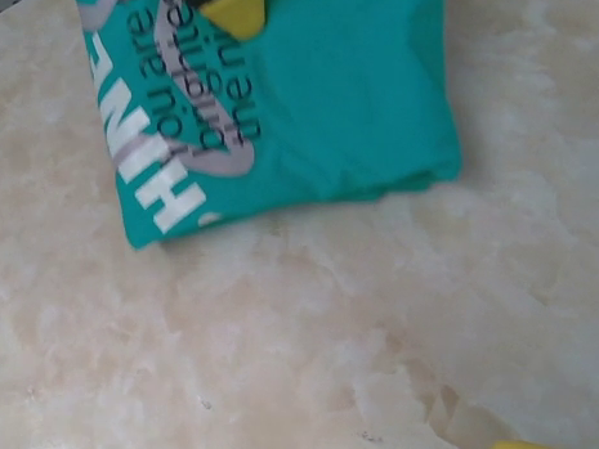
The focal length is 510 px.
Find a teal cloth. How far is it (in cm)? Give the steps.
Location: (322, 109)
Edges: (103, 116), (442, 47)
Apparent size = √((442 - 103)² + (116 - 47)²) = 346 px
Real size ≈ 18.1 cm
Depth = focal length · real size / apparent size = 510 · 18.1 / 346 = 26.7 cm
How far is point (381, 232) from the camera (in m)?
0.288
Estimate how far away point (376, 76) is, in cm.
25.7
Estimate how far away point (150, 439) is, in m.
0.266
